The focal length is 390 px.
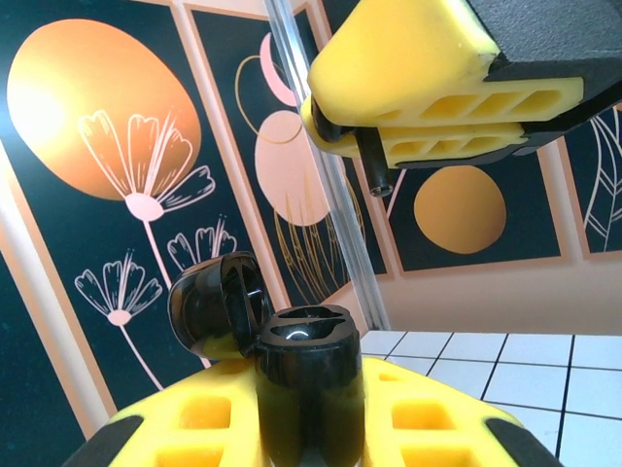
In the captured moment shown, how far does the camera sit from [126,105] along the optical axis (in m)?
0.566

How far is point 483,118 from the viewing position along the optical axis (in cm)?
9.7

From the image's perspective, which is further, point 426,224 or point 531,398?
point 426,224

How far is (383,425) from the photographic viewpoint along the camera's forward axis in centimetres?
6.2

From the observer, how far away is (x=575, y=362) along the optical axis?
0.558 metres

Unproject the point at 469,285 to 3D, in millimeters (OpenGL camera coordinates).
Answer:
(329, -102, -784)

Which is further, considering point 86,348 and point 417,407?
point 86,348

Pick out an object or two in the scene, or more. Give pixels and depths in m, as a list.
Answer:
- black earbud (374, 176): 0.096 m
- black charging case (311, 384): 0.063 m

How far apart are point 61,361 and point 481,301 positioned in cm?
72.4

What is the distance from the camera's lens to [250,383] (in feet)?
0.243

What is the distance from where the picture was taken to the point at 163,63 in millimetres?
623

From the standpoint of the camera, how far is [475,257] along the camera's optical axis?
76.2 cm

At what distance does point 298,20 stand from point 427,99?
86.7 cm

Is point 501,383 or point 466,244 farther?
point 466,244

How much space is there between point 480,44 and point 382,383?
0.069m

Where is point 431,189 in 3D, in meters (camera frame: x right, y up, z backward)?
(0.246, 0.094, -0.775)

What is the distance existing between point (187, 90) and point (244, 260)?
2.108ft

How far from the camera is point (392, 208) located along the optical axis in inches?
33.12
